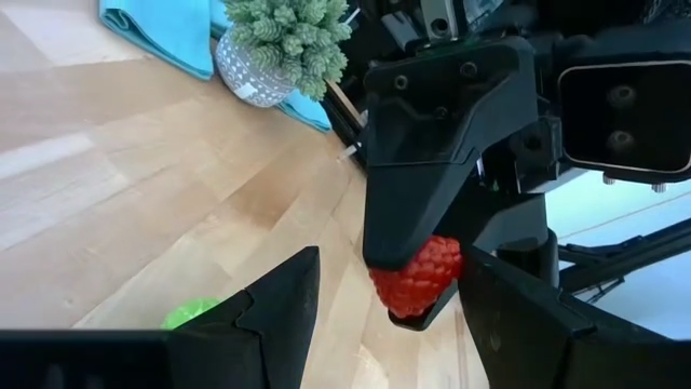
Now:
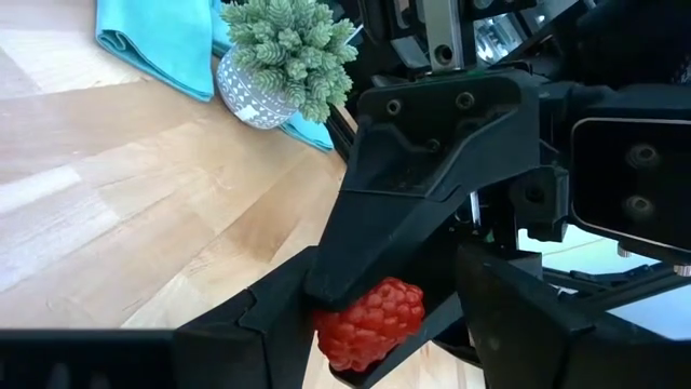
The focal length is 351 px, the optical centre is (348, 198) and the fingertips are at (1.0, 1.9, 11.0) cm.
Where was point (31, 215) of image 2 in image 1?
[50, 174]
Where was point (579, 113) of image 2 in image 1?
[563, 64]
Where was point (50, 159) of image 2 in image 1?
[63, 126]
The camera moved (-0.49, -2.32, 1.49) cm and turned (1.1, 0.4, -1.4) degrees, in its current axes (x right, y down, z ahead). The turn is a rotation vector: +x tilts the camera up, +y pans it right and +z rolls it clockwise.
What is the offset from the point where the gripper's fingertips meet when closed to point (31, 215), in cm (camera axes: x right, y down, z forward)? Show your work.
Match in image 1: (50, 174)
Lens distortion: small
Corrected for the turn = (50, 174) rotated by (-1.1, -0.4, 1.4) degrees = (47, 173)
Disparity in y = 173 − 215 = -42 px
Pixels from centre = 173 − 198 = -25 px
Depth = (focal length × move down − pixels from centre × move ahead) ÷ disparity = (351 × (-2.32) − (-25) × 1.49) ÷ (-42) = (-814.32 − (-37.25)) ÷ (-42) = -777.07 ÷ (-42) = 18.5 cm
Right of the camera ≈ -17.0 cm
Down from the camera ≈ 0.9 cm
Offset = (right, down, depth) − fingertips = (-17.0, 0.9, 18.5) − (1.0, 1.9, 11.0) = (-18.0, -1.0, 7.5) cm
Between the fingers? no
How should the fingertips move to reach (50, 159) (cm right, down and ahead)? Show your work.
Match in image 1: (63, 126)
Lens distortion: small
Corrected for the turn = (63, 126) rotated by (-1.1, -0.4, 1.4) degrees = (62, 126)
Disparity in y = 126 − 159 = -33 px
Pixels from centre = 126 − 198 = -72 px
Depth = (focal length × move down − pixels from centre × move ahead) ÷ disparity = (351 × (-2.32) − (-72) × 1.49) ÷ (-33) = (-814.32 − (-107.28)) ÷ (-33) = -707.04 ÷ (-33) = 21.4 cm
Right of the camera ≈ -18.5 cm
Down from the camera ≈ -2.4 cm
Offset = (right, down, depth) − fingertips = (-18.5, -2.4, 21.4) − (1.0, 1.9, 11.0) = (-19.5, -4.3, 10.4) cm
Between the fingers? no
